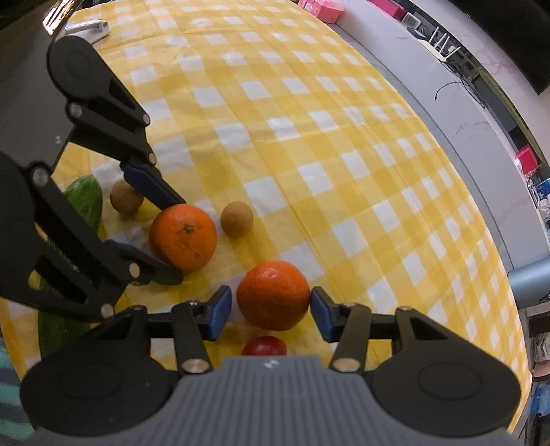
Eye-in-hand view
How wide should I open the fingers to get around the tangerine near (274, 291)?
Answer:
Approximately 3.9 cm
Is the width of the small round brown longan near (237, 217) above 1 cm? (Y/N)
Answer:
Y
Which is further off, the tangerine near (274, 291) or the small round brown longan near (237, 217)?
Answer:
The small round brown longan
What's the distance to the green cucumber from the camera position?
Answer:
Approximately 13.8 cm
